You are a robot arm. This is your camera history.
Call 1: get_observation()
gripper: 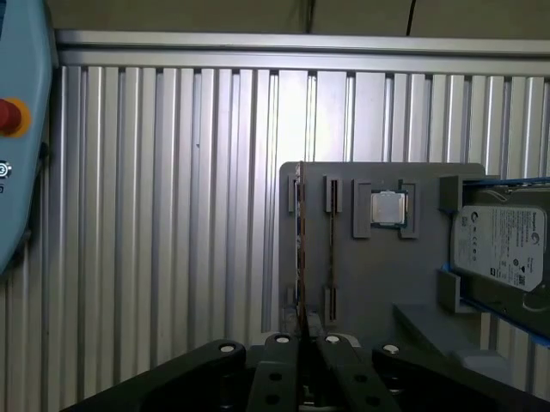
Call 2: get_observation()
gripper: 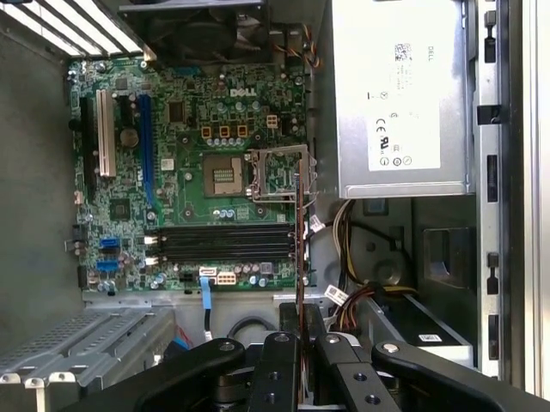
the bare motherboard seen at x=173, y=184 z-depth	35.1 cm
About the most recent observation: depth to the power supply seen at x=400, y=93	20.0 cm
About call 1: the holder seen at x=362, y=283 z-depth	34.2 cm
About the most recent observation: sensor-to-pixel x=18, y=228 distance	28.4 cm
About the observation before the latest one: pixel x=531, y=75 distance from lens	33.7 cm
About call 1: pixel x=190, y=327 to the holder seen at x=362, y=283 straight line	18.4 cm
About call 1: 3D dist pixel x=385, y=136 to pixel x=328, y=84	7.7 cm
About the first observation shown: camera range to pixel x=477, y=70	33.8 cm
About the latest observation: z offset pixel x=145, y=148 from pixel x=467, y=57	14.5 cm
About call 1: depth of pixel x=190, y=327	35.4 cm
